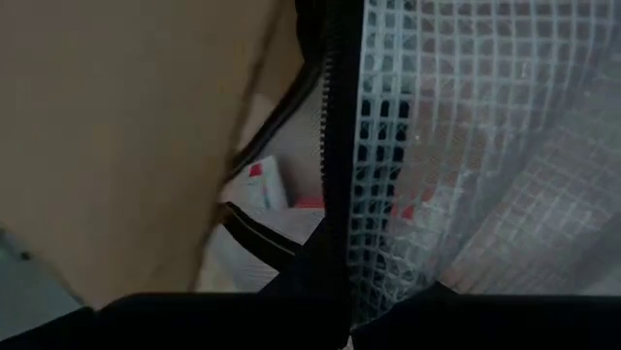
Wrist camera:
Q: Find which of the spot at pixel (10, 286) and the spot at pixel (323, 277) lies farther from the camera.
A: the spot at pixel (10, 286)
Q: As seen in the photo, which lies farther from the camera: the spot at pixel (601, 301) or the spot at pixel (320, 268)?
A: the spot at pixel (320, 268)
Q: Tell me how far into the scene the spot at pixel (323, 283) sits, measured from the camera. Measure in cm. Roughly is fine.
A: 6 centimetres
Q: Please report the distance between the lens and the spot at pixel (330, 269). Measure in cm. Roughly is fine.
A: 7 centimetres
Q: Checking: how far is the spot at pixel (10, 286) from the spot at pixel (16, 292)? Measure in cm. Roughly is fine.
A: 8 centimetres
Q: From where this photo was taken, how far away is the spot at pixel (16, 292)? Measure in cm. Roughly is fine.
A: 256 centimetres
Q: Give me the direct distance from the spot at pixel (330, 269) to the spot at pixel (601, 301). Measure in cm. Roughly is fine.
A: 4 centimetres
